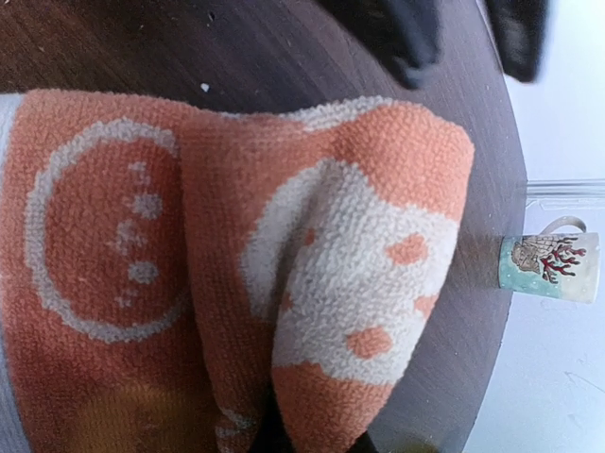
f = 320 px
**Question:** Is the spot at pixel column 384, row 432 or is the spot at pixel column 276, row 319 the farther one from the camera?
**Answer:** The spot at pixel column 384, row 432

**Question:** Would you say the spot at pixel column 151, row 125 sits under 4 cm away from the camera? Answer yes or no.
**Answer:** No

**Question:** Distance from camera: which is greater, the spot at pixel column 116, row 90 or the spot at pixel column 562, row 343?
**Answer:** The spot at pixel column 562, row 343

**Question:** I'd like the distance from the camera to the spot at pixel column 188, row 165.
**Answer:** About 6.5 cm

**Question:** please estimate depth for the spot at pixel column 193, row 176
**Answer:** About 6.4 cm

